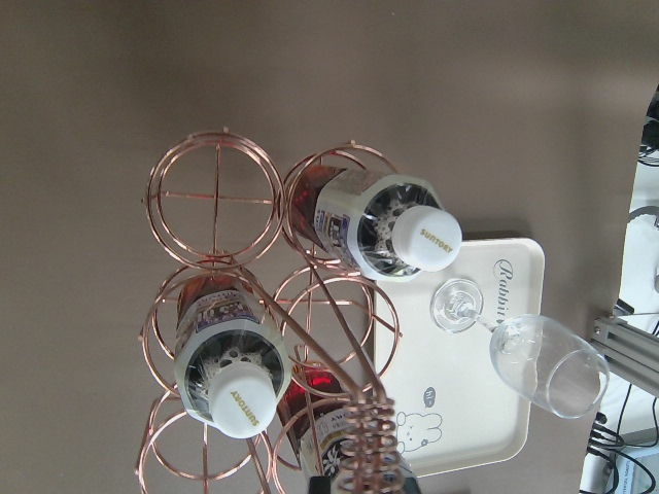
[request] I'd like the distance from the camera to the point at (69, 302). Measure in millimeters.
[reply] 467 millimeters
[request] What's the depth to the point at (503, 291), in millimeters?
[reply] 594 millimeters
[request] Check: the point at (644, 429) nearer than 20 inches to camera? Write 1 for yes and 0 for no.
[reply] 0
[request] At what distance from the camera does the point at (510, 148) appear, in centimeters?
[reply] 55.6 centimeters
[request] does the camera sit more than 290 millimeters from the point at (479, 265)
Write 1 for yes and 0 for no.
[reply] 1
